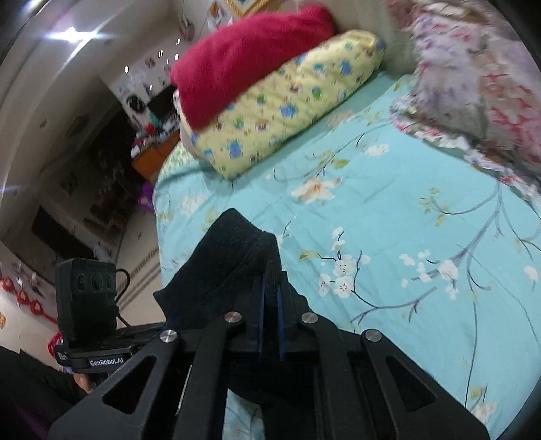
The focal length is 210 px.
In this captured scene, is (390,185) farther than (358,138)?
No

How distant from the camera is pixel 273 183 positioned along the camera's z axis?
1.247 ft

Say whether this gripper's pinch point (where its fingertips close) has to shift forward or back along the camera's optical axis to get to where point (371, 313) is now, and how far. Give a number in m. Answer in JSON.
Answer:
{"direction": "forward", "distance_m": 0.052}

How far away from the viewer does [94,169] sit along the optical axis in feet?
10.98

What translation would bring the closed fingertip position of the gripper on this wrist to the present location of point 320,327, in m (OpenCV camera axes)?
(0.019, 0.005, -0.056)

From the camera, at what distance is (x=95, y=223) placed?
322.3cm

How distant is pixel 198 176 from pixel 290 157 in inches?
11.09

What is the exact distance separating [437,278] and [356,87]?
43.0 centimetres

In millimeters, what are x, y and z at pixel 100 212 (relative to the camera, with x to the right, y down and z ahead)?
(-3630, -222, 3385)

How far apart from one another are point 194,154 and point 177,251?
1.014 ft

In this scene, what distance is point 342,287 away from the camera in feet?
0.71

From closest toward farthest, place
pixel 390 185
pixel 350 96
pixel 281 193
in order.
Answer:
pixel 390 185, pixel 281 193, pixel 350 96

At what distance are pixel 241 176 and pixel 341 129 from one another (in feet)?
0.77

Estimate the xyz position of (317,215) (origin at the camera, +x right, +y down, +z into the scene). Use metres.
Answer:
(0.069, -0.010, 0.289)

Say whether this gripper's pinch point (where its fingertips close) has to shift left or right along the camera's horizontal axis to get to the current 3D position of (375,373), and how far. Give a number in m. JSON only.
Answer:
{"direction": "right", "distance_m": 0.034}

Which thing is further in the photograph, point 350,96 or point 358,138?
point 350,96

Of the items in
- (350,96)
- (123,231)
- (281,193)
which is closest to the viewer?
(281,193)

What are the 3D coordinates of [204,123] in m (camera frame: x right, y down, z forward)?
(-0.142, -0.221, 0.408)

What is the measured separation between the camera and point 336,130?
36.9 centimetres

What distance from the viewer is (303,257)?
10.43 inches

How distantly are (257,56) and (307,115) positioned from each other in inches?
7.00

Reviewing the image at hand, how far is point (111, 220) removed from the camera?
346.6 cm

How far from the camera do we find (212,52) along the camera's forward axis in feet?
1.11

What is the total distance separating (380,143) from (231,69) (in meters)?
0.33

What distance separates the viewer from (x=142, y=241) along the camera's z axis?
8.868ft

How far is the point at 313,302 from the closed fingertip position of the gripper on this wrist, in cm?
12.1
